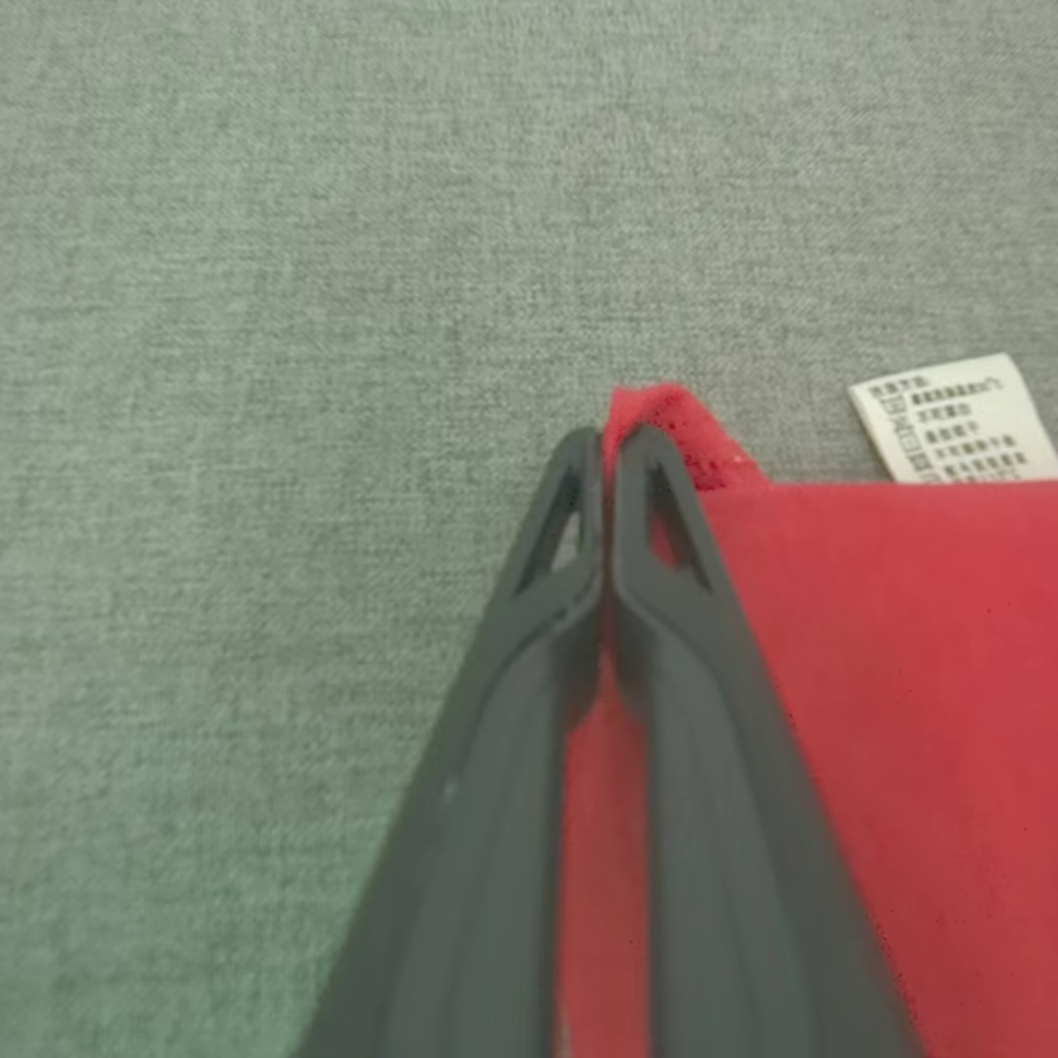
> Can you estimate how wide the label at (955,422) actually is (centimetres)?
1.7 centimetres
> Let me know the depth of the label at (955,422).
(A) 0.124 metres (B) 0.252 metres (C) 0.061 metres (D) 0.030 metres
A
